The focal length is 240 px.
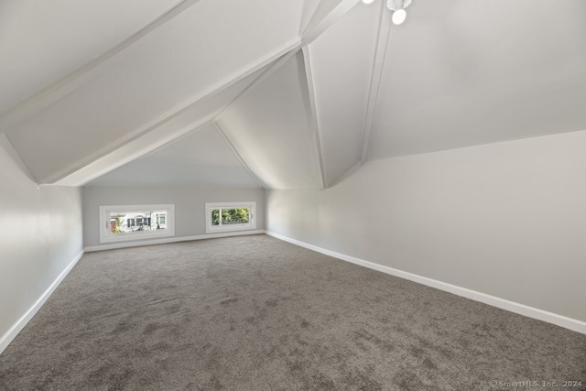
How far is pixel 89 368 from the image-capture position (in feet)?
5.02

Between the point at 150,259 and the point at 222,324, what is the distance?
2767mm

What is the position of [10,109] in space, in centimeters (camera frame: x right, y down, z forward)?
(-159, -49, 136)

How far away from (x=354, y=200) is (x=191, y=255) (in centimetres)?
302

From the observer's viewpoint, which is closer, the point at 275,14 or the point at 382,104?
the point at 275,14

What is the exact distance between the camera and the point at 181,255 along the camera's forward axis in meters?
4.38

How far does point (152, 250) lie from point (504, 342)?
5.22 metres

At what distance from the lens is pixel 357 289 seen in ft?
9.05

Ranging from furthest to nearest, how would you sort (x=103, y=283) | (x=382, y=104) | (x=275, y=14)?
(x=103, y=283) → (x=382, y=104) → (x=275, y=14)

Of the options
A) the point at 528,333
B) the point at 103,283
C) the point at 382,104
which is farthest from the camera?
the point at 103,283

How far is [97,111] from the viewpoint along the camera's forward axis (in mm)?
1647

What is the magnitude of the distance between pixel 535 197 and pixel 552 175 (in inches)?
8.2

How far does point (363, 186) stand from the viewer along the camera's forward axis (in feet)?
11.8

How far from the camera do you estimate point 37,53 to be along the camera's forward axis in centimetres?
108

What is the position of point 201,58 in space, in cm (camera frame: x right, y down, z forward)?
(-59, -88, 155)

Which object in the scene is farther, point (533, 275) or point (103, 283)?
point (103, 283)

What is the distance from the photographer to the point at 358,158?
3.53 meters

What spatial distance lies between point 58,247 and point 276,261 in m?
2.80

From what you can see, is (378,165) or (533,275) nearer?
(533,275)

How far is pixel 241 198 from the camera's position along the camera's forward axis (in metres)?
6.26

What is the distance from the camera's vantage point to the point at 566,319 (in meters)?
1.93

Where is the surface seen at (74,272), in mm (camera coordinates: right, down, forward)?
(-3106, 1094, 3434)

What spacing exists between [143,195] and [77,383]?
4298mm
